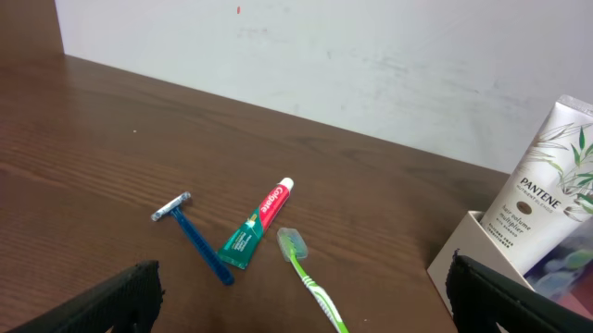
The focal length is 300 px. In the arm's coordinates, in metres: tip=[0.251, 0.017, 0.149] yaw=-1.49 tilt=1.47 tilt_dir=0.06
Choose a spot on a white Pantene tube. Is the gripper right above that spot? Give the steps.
White Pantene tube: at (540, 208)
Spot straight below the gripper: below the picture
Error right in the picture ≈ 0.195 m
Error up in the picture ≈ 0.113 m
Picture right, in the arm's axes = (cos(yaw), sin(yaw)) = (cos(-1.49), sin(-1.49)) = (0.081, -0.997)
Picture up, in the arm's axes = (-sin(yaw), cos(yaw)) = (0.997, 0.081)
Move = error right × picture right + error up × picture up = 0.195 × (0.081, -0.997) + 0.113 × (0.997, 0.081) = (0.128, -0.185) m
Target = tip + move = (0.251, 0.017) + (0.128, -0.185) = (0.379, -0.168) m
Length of the move = √(0.128² + (-0.185)²) = 0.225 m
Lined up (within 0.02 m)? 0.225 ≥ 0.02, so no
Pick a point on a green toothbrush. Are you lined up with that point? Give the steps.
Green toothbrush: at (291, 241)
Spot straight below the gripper: below the picture
Error right in the picture ≈ 0.032 m
Error up in the picture ≈ 0.165 m
Picture right, in the arm's axes = (cos(yaw), sin(yaw)) = (cos(-1.49), sin(-1.49)) = (0.081, -0.997)
Picture up, in the arm's axes = (-sin(yaw), cos(yaw)) = (0.997, 0.081)
Move = error right × picture right + error up × picture up = 0.032 × (0.081, -0.997) + 0.165 × (0.997, 0.081) = (0.167, -0.019) m
Target = tip + move = (0.251, 0.017) + (0.167, -0.019) = (0.418, -0.002) m
Length of the move = √(0.167² + (-0.019)²) = 0.168 m
Lined up (within 0.02 m)? 0.168 ≥ 0.02, so no
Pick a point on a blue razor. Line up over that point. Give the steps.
Blue razor: at (171, 208)
Spot straight below the gripper: below the picture
Error right in the picture ≈ -0.099 m
Error up in the picture ≈ 0.187 m
Picture right, in the arm's axes = (cos(yaw), sin(yaw)) = (cos(-1.49), sin(-1.49)) = (0.081, -0.997)
Picture up, in the arm's axes = (-sin(yaw), cos(yaw)) = (0.997, 0.081)
Move = error right × picture right + error up × picture up = -0.099 × (0.081, -0.997) + 0.187 × (0.997, 0.081) = (0.178, 0.114) m
Target = tip + move = (0.251, 0.017) + (0.178, 0.114) = (0.429, 0.131) m
Length of the move = √(0.178² + 0.114²) = 0.211 m
Lined up already (within 0.02 m)? 0.211 ≥ 0.02, so no
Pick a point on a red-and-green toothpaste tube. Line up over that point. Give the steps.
Red-and-green toothpaste tube: at (235, 253)
Spot straight below the gripper: below the picture
Error right in the picture ≈ -0.022 m
Error up in the picture ≈ 0.138 m
Picture right, in the arm's axes = (cos(yaw), sin(yaw)) = (cos(-1.49), sin(-1.49)) = (0.081, -0.997)
Picture up, in the arm's axes = (-sin(yaw), cos(yaw)) = (0.997, 0.081)
Move = error right × picture right + error up × picture up = -0.022 × (0.081, -0.997) + 0.138 × (0.997, 0.081) = (0.136, 0.033) m
Target = tip + move = (0.251, 0.017) + (0.136, 0.033) = (0.387, 0.050) m
Length of the move = √(0.136² + 0.033²) = 0.140 m
Lined up already (within 0.02 m)? 0.140 ≥ 0.02, so no
